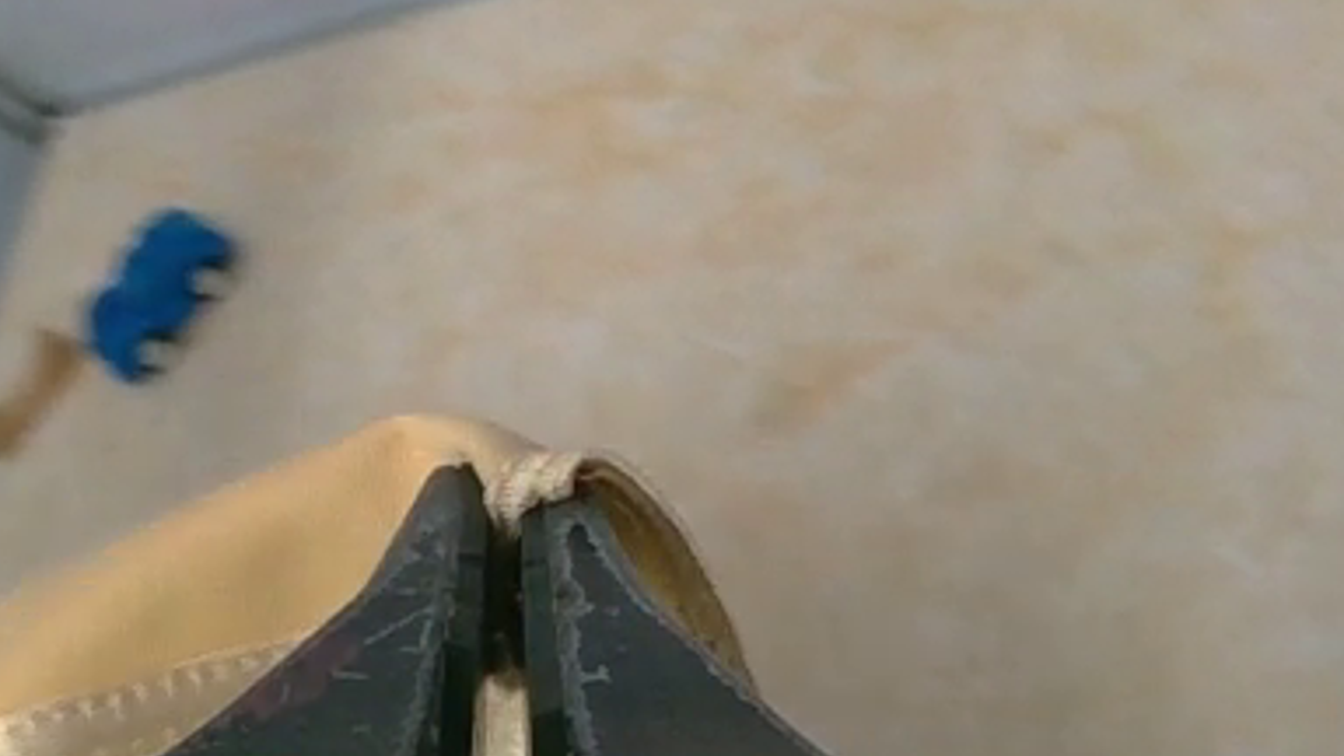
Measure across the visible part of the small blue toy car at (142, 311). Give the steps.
Actual size ~ 9.2 cm
Opposite edges: (104, 362), (208, 226)
Apparent size = sqrt((208 - 104)**2 + (362 - 226)**2) = 171 px
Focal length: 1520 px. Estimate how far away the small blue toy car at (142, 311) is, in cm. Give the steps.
Distance = focal length * actual size / apparent size = 1520 * 9.2 / 171 = 81.8 cm
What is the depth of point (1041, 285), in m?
0.557
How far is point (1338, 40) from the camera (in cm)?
53.5
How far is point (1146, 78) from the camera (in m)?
0.571
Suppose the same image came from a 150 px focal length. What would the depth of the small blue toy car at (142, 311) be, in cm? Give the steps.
Distance = focal length * actual size / apparent size = 150 * 9.2 / 171 = 8.1 cm
